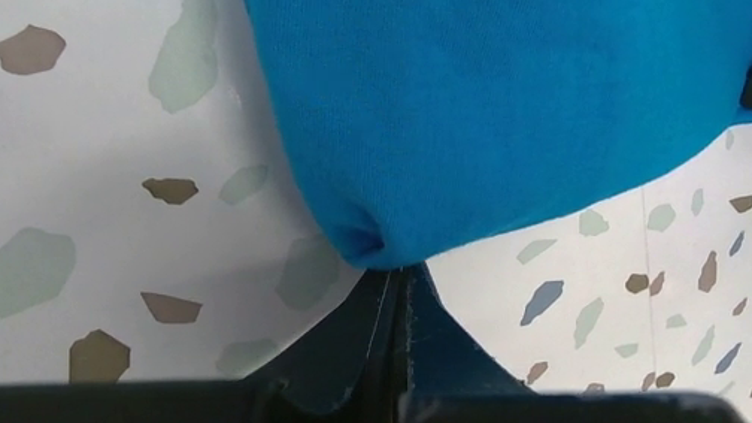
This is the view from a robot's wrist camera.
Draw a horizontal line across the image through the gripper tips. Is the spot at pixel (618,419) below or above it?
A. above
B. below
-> B.
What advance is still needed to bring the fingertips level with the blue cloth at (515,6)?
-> 2.4 centimetres
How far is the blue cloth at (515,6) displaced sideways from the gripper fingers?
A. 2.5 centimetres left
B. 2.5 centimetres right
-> B.
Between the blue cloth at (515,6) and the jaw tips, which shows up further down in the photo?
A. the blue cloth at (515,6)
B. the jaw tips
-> B.
